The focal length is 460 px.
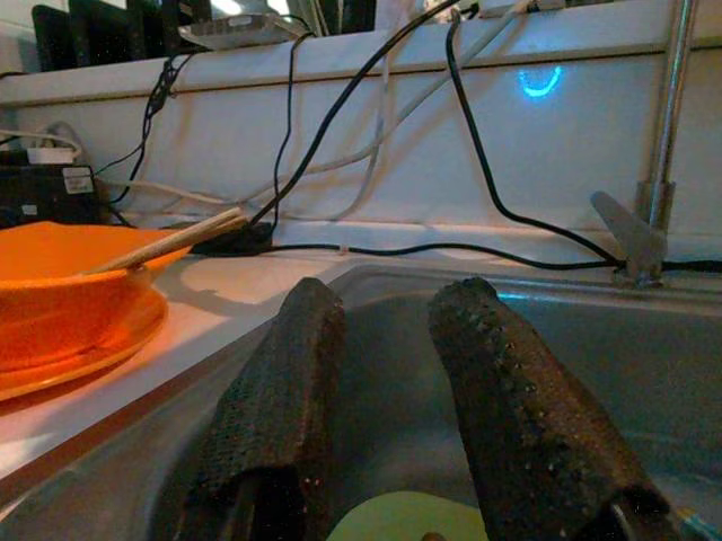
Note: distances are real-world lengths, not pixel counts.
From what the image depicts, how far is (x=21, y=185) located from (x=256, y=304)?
0.42 m

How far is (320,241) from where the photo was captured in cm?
54.4

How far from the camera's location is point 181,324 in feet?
1.11

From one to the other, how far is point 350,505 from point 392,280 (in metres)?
0.20

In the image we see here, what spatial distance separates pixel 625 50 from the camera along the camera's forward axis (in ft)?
1.26

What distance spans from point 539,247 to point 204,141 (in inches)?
16.79

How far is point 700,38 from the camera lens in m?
0.35

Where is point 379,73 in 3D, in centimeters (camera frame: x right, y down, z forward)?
(2.5, -20.1, 46.2)

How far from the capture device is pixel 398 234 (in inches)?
20.08

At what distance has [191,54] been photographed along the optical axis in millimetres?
545

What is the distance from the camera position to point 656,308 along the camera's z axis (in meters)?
0.35

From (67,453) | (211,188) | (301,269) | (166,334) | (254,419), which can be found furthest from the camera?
(211,188)

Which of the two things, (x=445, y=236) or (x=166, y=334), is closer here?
(x=166, y=334)

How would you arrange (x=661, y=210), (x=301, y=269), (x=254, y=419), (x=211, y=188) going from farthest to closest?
(x=211, y=188)
(x=301, y=269)
(x=661, y=210)
(x=254, y=419)

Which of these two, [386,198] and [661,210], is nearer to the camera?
[661,210]

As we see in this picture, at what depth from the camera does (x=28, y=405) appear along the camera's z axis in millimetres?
230

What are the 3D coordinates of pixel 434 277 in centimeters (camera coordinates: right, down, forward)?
(7.5, 1.0, 42.5)

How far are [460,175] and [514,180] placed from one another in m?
0.06

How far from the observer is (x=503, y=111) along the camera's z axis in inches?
17.21

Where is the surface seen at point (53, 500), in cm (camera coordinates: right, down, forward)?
(-11.1, 8.6, 16.6)

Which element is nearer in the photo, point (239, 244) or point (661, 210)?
point (661, 210)

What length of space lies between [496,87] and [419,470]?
0.37 m

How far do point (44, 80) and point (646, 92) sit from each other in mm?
767
